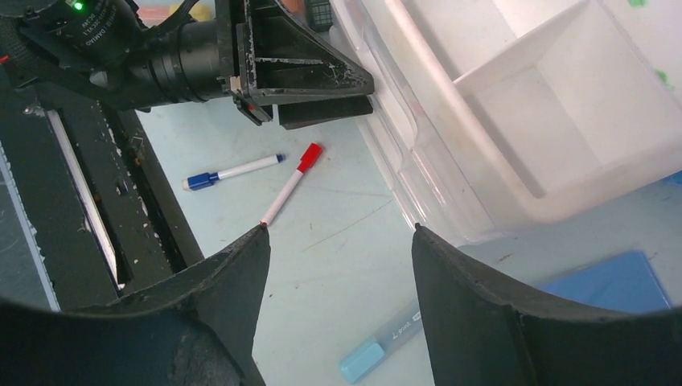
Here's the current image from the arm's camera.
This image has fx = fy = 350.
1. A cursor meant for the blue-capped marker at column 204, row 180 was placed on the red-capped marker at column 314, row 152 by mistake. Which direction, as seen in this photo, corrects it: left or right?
left
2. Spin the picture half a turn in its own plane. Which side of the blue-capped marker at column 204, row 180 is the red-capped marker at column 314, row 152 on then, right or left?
left
